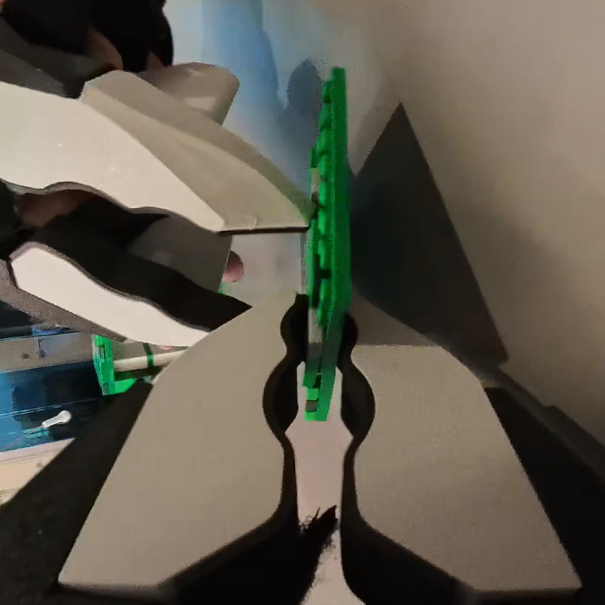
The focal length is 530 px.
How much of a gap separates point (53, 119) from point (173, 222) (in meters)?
0.07

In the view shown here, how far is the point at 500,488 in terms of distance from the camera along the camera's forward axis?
7.4cm

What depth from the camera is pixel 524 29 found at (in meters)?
0.10

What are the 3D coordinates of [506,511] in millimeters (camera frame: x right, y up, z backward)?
(28, -29, -70)

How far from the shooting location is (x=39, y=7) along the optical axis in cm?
14.2

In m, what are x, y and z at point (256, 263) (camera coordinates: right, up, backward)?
(-0.020, 0.015, -0.240)

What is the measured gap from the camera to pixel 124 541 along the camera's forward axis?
0.219 feet

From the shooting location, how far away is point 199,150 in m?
0.12

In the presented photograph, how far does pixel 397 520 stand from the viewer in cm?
6.9

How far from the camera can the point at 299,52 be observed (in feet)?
0.59

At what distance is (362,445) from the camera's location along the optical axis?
8.1 centimetres

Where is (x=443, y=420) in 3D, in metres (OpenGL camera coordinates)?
(0.024, -0.020, -0.086)

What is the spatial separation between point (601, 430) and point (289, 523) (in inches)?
2.33

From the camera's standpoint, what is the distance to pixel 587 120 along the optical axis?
9.0 cm
